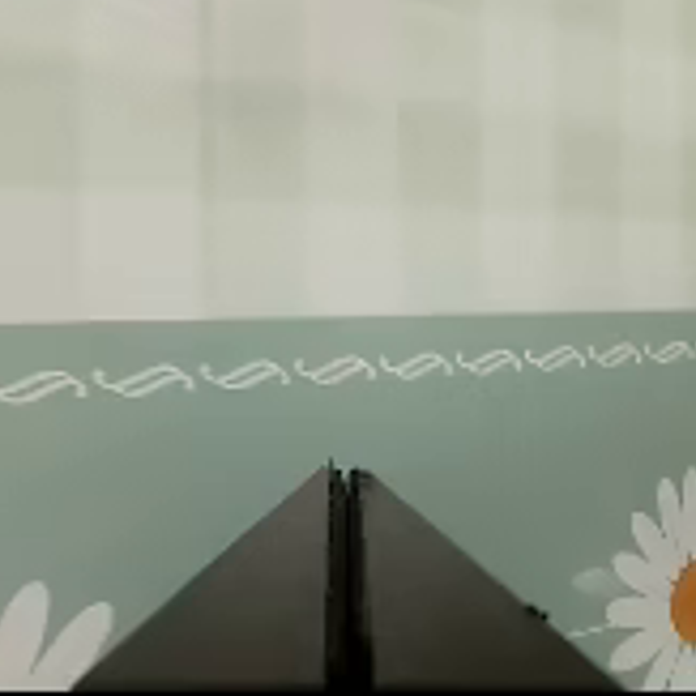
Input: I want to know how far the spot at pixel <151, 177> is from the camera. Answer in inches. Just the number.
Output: 12.4
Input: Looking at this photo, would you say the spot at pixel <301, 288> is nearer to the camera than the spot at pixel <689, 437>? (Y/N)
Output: Y
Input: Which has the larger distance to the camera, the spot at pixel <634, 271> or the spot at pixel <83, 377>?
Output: spot at pixel <634, 271>
